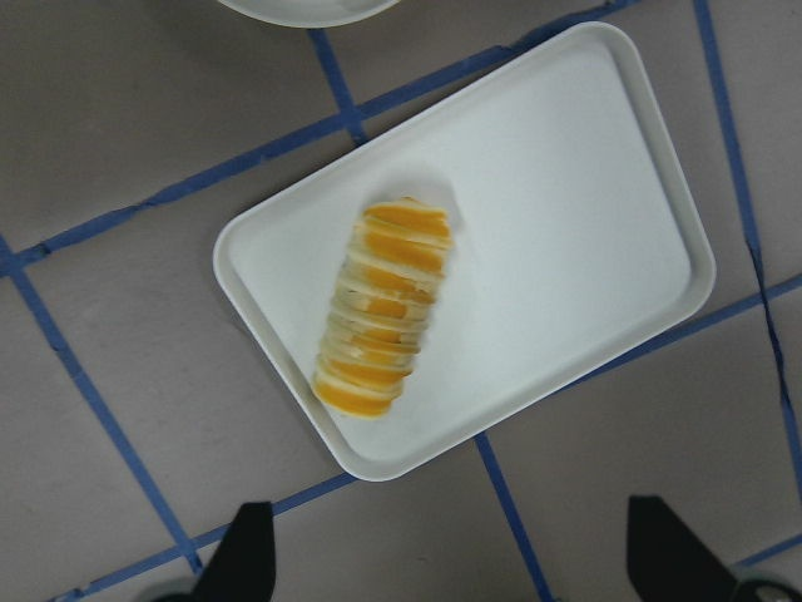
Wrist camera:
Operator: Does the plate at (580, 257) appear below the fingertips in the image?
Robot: No
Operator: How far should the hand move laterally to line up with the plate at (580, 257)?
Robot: Right by 4.4 inches
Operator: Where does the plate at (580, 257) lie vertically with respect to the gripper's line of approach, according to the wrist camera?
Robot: Up by 2.4 inches
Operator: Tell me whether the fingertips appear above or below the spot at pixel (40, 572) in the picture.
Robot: Above
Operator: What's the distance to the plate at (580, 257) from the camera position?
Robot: 16.2 inches
